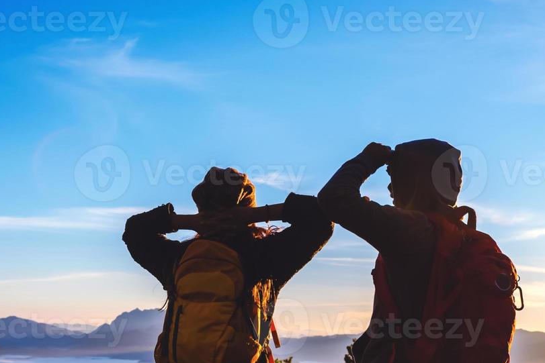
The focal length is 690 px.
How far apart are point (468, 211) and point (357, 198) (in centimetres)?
66

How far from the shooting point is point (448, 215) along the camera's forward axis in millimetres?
3381

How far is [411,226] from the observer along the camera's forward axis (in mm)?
3138

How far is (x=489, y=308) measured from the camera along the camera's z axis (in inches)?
118

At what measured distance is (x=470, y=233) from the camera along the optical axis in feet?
10.7

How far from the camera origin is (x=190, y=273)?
3677 mm

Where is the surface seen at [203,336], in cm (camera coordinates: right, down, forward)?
(-34, 78, 348)

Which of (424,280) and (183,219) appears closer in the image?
(424,280)

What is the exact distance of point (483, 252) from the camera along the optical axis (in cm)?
314

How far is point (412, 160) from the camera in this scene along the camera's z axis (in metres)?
3.45

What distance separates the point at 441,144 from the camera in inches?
135

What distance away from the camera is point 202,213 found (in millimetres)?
3964

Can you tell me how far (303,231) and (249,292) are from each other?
43 centimetres

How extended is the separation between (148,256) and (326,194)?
1.37 m

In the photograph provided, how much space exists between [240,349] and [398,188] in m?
1.14

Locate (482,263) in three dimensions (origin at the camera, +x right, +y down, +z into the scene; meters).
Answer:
(0.95, 0.38, 3.08)

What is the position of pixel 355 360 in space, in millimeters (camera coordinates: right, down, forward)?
(408, 880, 3352)

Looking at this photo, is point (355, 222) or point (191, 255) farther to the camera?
point (191, 255)

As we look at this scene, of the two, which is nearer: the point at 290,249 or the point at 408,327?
the point at 408,327

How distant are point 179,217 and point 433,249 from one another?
1.63 meters

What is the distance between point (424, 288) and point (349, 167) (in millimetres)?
680
